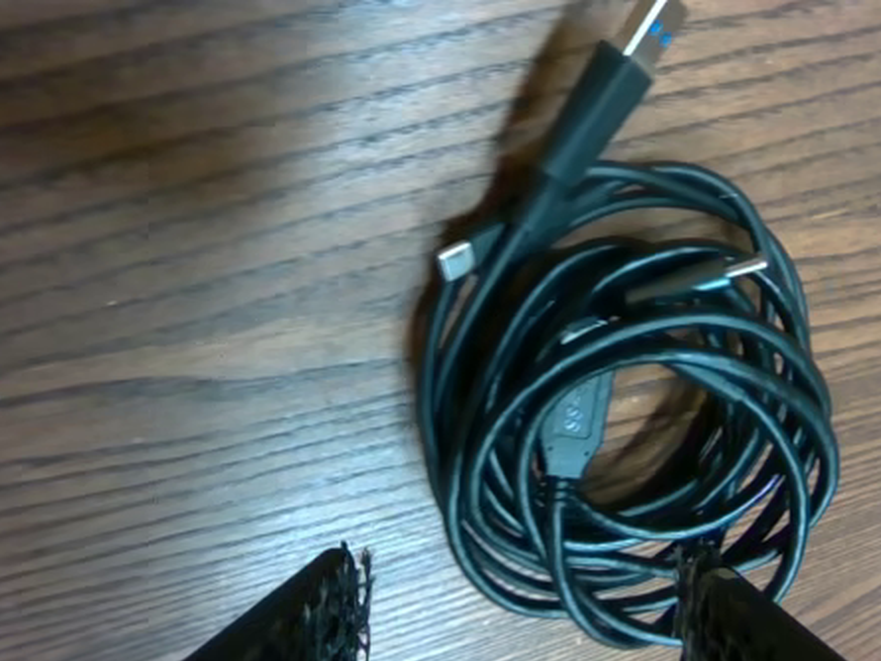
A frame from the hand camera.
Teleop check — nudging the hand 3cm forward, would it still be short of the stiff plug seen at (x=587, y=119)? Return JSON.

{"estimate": true}

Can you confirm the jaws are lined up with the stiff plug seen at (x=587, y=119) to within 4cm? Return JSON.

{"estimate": false}

